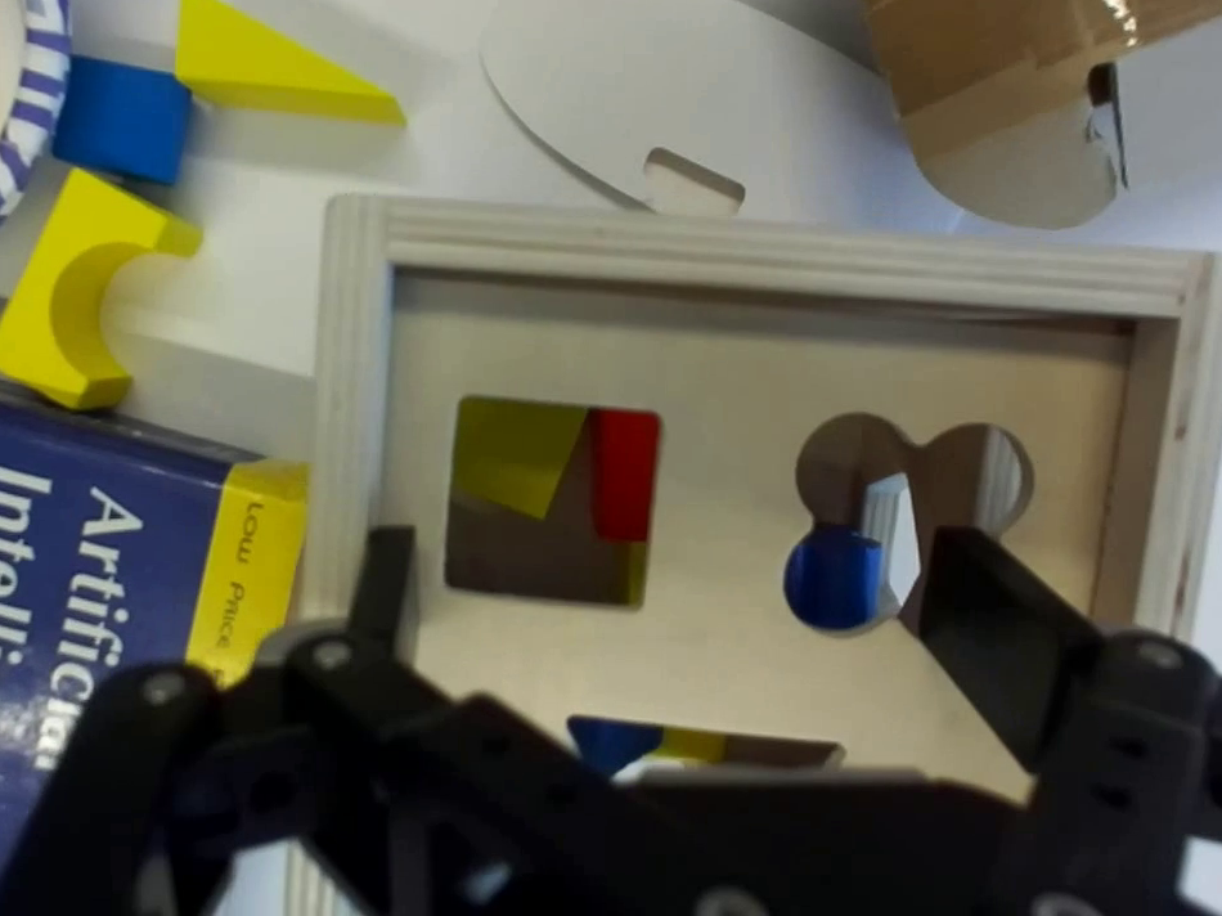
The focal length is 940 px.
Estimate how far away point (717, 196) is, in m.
0.276
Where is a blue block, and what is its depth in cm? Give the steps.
Location: (124, 122)
Edges: (113, 173), (134, 67)
Size in the image = sqrt((134 - 113)**2 + (173 - 67)**2) = 108 px
Real size ~ 2.9 cm
Distance = focal length * real size / size in the image = 940 * 2.9 / 108 = 25.2 cm
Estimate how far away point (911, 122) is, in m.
0.239
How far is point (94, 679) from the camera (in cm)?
25.4
